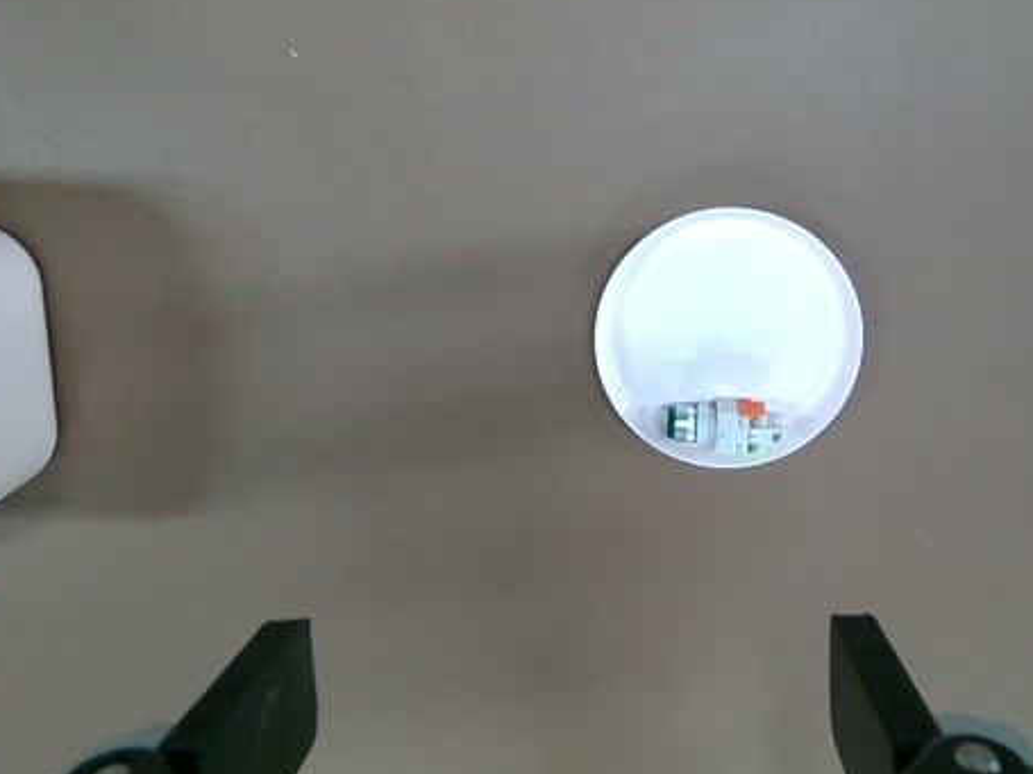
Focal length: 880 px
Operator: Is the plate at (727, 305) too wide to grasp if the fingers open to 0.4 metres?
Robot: No
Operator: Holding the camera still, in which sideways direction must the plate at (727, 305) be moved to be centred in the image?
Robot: left
